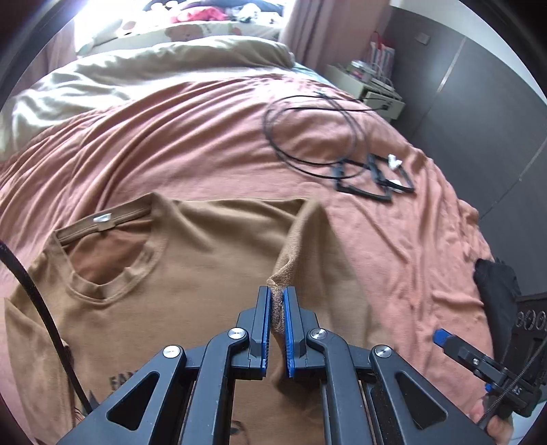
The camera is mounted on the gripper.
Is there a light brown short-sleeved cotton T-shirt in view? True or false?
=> True
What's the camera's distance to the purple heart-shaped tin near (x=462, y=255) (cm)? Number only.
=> Not in this picture
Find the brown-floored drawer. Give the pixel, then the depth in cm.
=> Not visible
